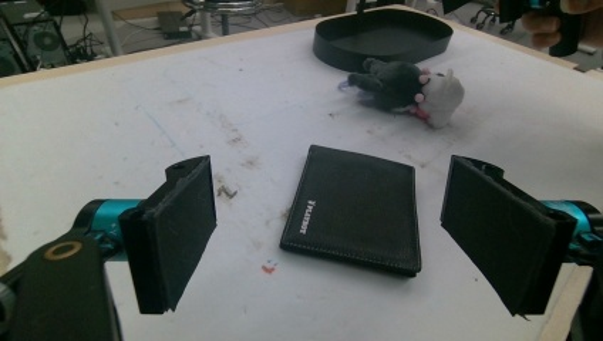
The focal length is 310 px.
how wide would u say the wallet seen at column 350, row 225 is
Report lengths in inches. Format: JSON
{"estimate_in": 3.9}
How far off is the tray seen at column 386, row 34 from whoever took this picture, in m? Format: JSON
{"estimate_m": 0.592}
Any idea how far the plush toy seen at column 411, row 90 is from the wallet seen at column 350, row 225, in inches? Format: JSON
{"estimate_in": 8.1}
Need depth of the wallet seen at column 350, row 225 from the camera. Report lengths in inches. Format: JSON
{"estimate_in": 9.2}
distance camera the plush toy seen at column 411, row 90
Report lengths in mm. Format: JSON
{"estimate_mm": 359}
